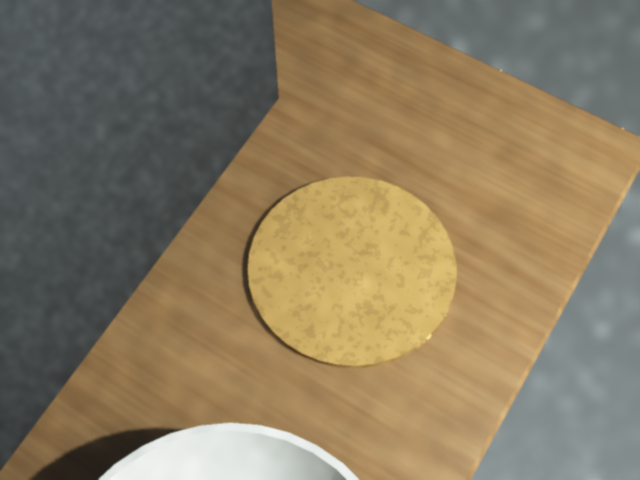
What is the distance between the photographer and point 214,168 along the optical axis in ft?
1.36

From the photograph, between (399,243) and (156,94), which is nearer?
(156,94)

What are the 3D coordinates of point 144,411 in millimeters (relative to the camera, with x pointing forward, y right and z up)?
(371, -77, -75)

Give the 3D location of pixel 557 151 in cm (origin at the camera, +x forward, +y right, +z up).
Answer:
(43.3, 12.2, 4.5)

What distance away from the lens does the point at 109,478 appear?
31.8 centimetres

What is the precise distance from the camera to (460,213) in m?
0.42

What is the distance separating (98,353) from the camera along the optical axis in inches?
15.10

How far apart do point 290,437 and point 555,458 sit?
87.0 cm

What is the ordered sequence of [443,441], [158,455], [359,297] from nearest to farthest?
[158,455] < [443,441] < [359,297]

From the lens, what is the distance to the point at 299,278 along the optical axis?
396 millimetres

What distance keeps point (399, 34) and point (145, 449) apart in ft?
0.87

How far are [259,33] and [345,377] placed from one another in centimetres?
16.2

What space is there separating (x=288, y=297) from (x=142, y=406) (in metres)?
0.08

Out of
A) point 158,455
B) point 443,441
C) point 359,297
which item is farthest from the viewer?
point 359,297

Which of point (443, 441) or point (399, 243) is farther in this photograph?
point (399, 243)

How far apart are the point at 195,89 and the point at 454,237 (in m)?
0.14

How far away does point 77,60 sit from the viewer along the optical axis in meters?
0.27

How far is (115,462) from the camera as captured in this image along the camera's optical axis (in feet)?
1.19

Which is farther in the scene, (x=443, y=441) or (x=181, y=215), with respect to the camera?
(x=181, y=215)

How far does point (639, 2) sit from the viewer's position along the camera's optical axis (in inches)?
57.70

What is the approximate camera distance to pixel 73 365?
0.38 meters

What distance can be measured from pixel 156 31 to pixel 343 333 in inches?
6.18

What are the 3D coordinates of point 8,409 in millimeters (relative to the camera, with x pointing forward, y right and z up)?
(340, -125, -68)
